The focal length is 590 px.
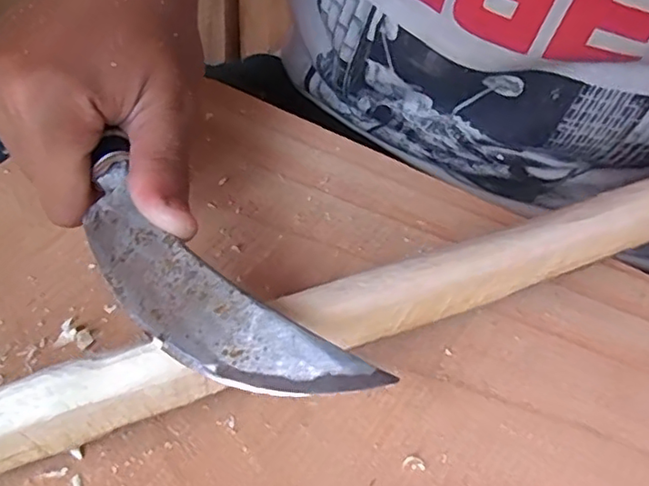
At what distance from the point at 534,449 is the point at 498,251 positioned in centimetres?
5.8

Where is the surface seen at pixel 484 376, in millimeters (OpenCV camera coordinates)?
(49, 41, 198)

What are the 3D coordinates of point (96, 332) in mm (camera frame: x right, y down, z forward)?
(-80, 31, 201)

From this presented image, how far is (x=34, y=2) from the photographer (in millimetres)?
196

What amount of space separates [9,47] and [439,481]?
0.18 metres

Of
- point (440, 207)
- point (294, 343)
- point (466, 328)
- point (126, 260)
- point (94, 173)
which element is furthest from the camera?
point (440, 207)

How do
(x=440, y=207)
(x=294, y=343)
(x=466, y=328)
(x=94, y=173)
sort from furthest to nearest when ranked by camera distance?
1. (x=440, y=207)
2. (x=466, y=328)
3. (x=94, y=173)
4. (x=294, y=343)

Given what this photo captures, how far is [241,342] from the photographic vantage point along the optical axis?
13.9cm

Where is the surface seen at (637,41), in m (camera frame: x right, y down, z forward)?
(0.107, -0.071, 0.216)

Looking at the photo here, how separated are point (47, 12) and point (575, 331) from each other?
20.5 cm

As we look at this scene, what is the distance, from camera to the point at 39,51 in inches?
6.72

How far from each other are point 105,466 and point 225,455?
35 millimetres

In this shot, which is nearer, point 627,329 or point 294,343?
point 294,343

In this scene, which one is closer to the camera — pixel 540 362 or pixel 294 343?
pixel 294 343

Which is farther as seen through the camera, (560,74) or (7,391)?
(560,74)

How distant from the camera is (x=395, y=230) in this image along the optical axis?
23.6 cm

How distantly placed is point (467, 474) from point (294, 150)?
0.487 ft

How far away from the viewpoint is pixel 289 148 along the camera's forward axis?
0.876 feet

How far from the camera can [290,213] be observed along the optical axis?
240 mm

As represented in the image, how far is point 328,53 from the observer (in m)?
0.32

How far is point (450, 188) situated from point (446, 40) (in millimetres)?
61

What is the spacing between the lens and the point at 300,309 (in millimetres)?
159

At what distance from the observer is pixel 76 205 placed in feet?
0.61
